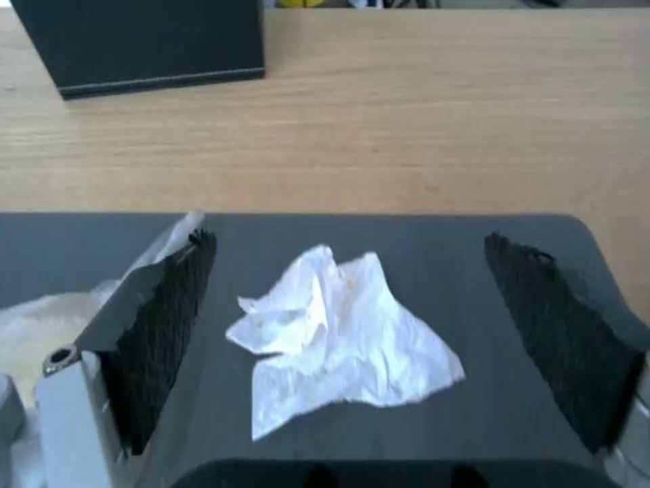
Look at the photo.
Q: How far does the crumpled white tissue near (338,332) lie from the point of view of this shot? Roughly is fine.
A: The camera is 0.17 m from the crumpled white tissue near (338,332).
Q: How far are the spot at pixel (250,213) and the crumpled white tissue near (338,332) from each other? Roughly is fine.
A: It's about 0.11 m.
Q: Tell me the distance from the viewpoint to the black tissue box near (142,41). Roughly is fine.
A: Around 0.30 m.
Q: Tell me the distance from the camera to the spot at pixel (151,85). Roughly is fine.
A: Approximately 0.32 m.
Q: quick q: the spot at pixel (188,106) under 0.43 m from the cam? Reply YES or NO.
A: YES
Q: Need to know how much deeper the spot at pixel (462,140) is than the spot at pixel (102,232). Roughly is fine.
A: by 0.06 m
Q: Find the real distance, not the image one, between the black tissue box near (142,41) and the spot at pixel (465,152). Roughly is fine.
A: The distance is about 0.30 m.
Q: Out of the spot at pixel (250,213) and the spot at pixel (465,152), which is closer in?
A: Going with the spot at pixel (250,213).
